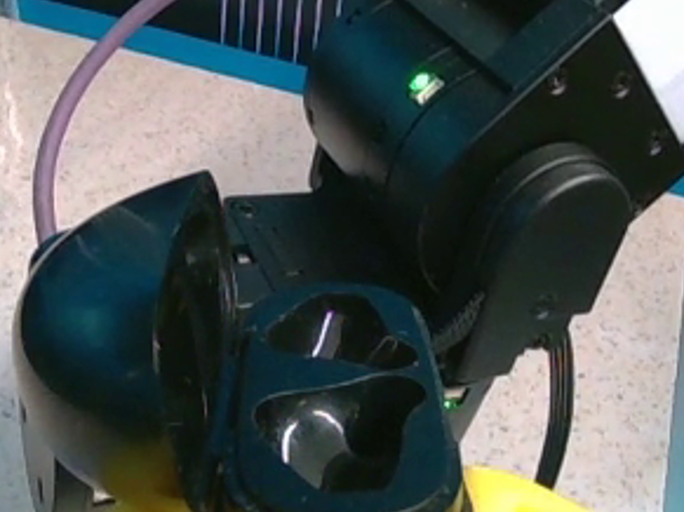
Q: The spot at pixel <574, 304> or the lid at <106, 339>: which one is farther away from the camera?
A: The spot at pixel <574, 304> sits farther back.
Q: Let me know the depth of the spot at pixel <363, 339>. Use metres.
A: Maybe 0.100 meters.
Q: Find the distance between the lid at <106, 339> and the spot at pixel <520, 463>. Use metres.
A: About 0.429 meters.
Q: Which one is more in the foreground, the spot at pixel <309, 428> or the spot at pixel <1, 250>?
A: The spot at pixel <309, 428>, it seems.
